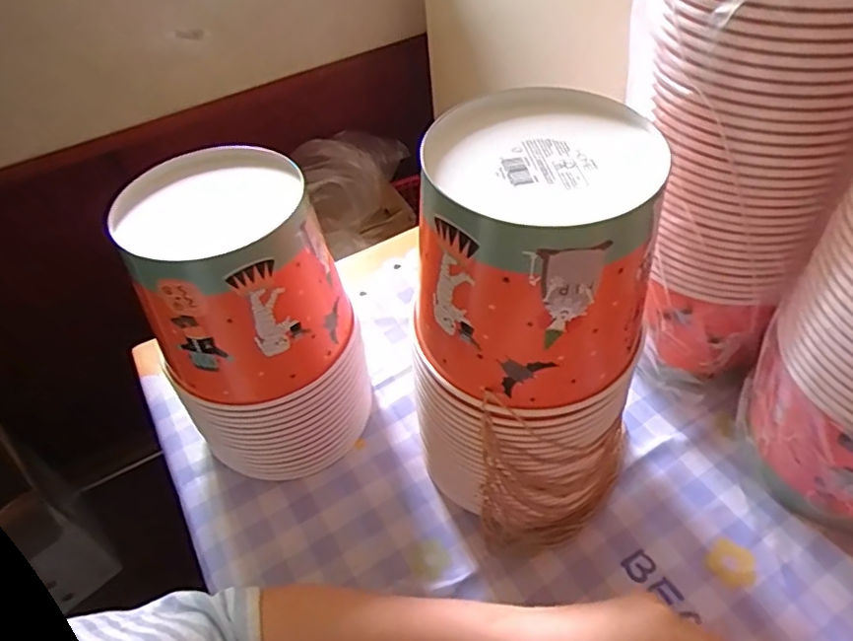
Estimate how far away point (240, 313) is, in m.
0.411
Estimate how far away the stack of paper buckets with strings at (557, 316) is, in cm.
41.4
